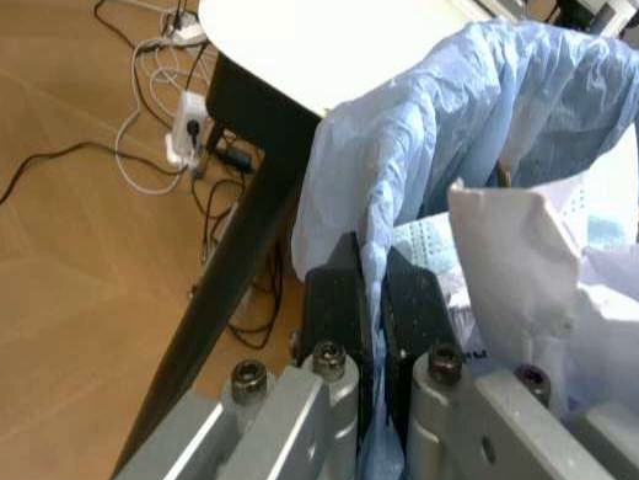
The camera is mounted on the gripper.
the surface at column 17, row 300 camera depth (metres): 0.81
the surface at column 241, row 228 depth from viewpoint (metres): 0.38
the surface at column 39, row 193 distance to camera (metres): 0.95
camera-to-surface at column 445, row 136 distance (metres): 0.17
